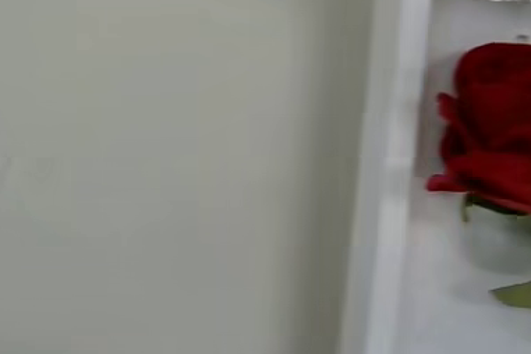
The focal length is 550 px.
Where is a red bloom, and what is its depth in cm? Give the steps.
Pixel: (505, 124)
Endpoints: (494, 43), (494, 202)
Size in the image = 202 - 43 = 159 px
True size ≈ 6.4 cm
Depth = focal length · true size / size in the image = 550 · 6.4 / 159 = 22.1 cm
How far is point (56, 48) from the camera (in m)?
0.24
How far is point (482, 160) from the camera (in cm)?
20.6
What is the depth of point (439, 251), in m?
0.26
